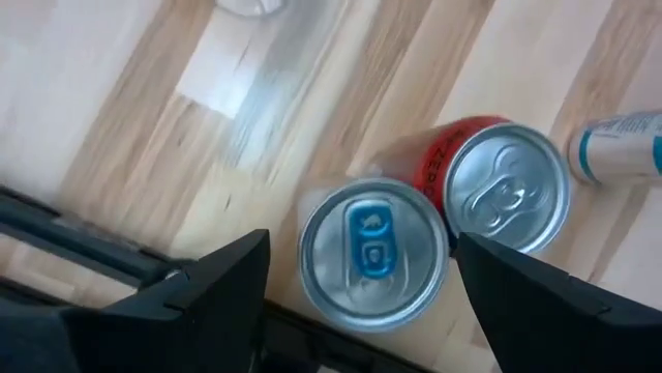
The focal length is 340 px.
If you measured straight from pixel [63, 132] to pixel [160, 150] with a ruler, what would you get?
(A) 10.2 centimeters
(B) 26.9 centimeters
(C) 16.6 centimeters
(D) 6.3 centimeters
(D) 6.3 centimeters
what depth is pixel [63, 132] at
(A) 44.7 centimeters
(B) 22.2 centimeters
(B) 22.2 centimeters
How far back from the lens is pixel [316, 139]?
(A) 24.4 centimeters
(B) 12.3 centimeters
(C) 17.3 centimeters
(A) 24.4 centimeters
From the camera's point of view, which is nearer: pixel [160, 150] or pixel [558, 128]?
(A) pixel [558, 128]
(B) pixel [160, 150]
(B) pixel [160, 150]
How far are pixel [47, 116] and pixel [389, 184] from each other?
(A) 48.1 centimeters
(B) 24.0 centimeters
(B) 24.0 centimeters
